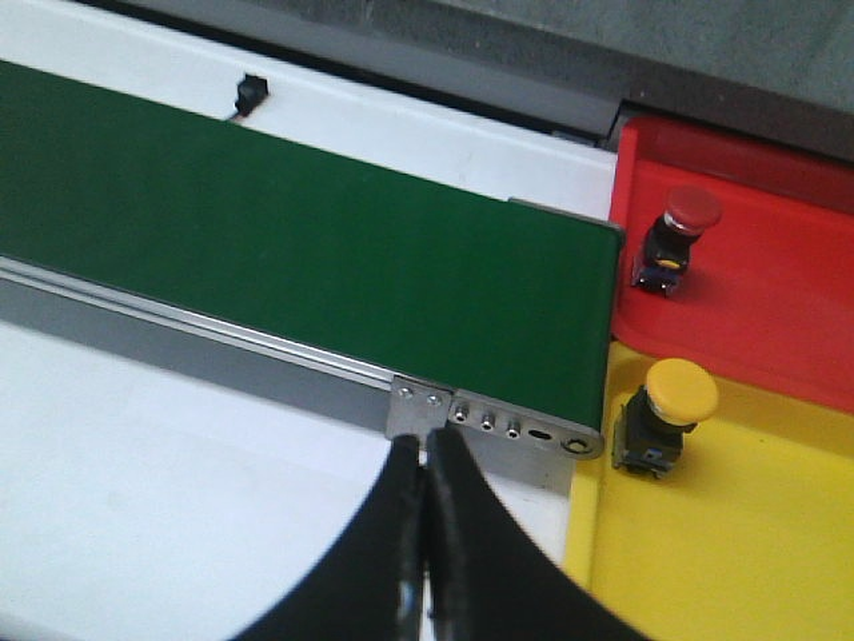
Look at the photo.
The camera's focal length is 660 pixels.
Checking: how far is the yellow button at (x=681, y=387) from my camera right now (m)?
That's 0.34 m.
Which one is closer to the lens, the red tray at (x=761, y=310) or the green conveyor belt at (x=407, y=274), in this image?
Pretty sure it's the green conveyor belt.
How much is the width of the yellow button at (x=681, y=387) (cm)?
Close to 4 cm.
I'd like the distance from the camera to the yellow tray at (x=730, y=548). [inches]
The yellow tray at (x=730, y=548) sits about 15 in away.
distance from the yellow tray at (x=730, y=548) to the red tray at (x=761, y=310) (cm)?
Somewhere around 19 cm.
